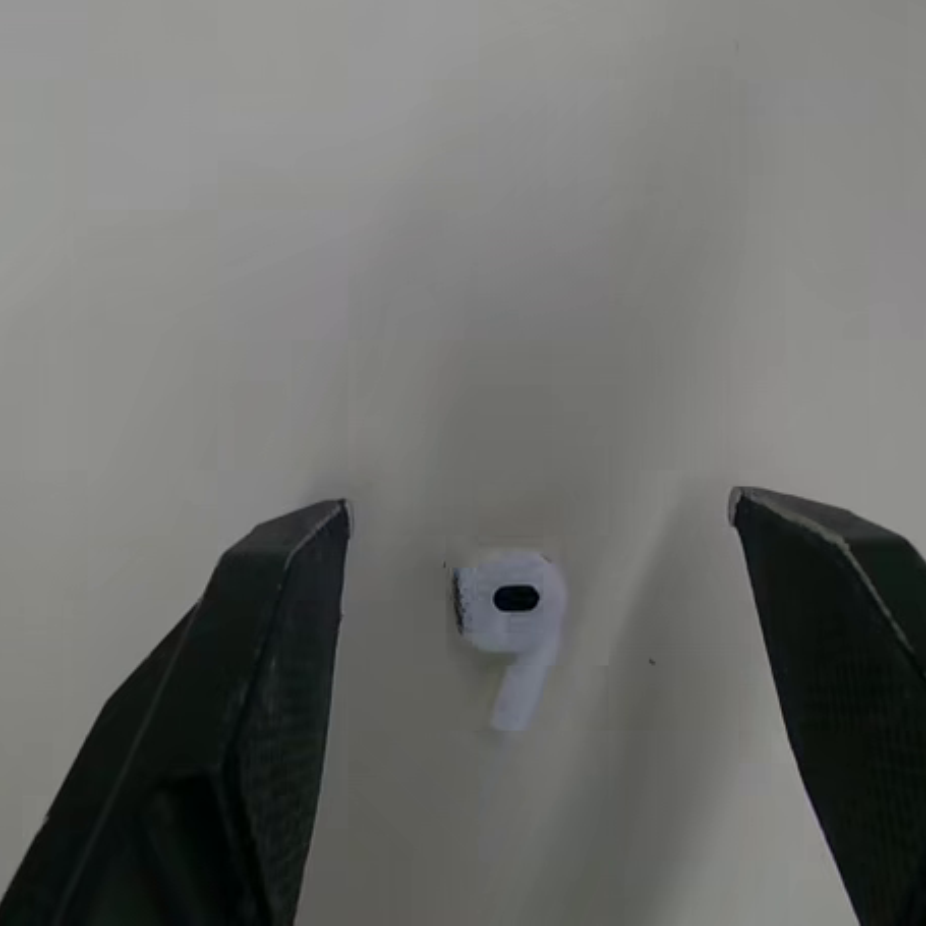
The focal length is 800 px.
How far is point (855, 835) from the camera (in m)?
0.071
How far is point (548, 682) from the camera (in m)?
0.114
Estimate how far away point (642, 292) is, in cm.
12.0
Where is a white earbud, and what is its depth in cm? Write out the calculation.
Position in the image: (511, 595)
Edges: (510, 552), (510, 731)
Apparent size = 731 - 552 = 179 px
True size ~ 2.6 cm
Depth = focal length * true size / apparent size = 800 * 2.6 / 179 = 11.6 cm
